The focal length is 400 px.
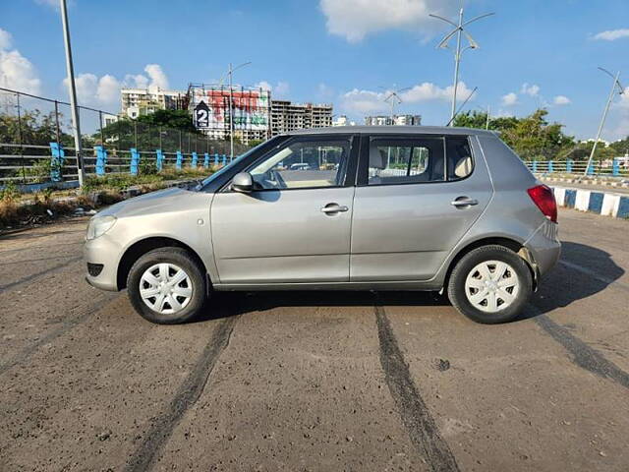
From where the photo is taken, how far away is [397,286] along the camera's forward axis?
3762 millimetres

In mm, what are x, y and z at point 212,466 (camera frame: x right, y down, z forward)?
(-511, 1158, 2031)

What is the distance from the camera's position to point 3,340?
3371 millimetres

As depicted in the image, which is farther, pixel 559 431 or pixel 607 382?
pixel 607 382

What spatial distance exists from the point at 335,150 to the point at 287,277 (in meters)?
1.28

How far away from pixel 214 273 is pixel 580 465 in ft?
9.43

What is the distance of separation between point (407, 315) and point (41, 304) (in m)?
3.74

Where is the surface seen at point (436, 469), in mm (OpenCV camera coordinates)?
(609, 1162, 2012)

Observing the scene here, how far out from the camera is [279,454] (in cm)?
211

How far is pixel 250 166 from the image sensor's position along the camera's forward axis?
3.73 m

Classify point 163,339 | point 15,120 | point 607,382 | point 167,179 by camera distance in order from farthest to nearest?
point 167,179
point 15,120
point 163,339
point 607,382

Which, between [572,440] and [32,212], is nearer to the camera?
[572,440]

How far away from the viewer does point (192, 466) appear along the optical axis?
203 centimetres

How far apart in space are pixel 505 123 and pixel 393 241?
279ft

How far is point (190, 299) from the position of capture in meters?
3.64

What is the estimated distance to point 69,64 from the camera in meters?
11.9

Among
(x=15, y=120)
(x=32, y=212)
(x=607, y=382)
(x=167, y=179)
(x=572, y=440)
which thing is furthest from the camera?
(x=167, y=179)

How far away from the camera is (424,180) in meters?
3.75

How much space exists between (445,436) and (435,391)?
0.43 m

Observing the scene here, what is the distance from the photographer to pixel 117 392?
266 centimetres

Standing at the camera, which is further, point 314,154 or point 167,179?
point 167,179

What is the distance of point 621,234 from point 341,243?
7671 millimetres

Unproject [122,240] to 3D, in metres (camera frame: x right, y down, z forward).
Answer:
(-1.70, 0.04, 3.58)
